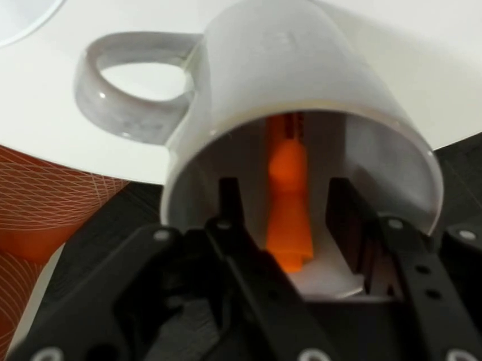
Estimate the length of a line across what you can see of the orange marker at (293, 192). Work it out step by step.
Physical size ≈ 1.6 cm
Opposite edges: (268, 194), (308, 192)
Size in pixels = √((308 − 268)² + (194 − 192)²) = 40 px
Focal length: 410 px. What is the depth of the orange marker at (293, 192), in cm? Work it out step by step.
Distance = focal length × physical size ÷ size in pixels = 410 × 1.6 ÷ 40 = 16.4 cm
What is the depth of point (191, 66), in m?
0.18
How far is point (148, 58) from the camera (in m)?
0.17
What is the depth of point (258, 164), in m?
0.19
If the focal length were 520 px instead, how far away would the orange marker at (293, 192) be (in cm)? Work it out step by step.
Distance = focal length × physical size ÷ size in pixels = 520 × 1.6 ÷ 40 = 20.8 cm
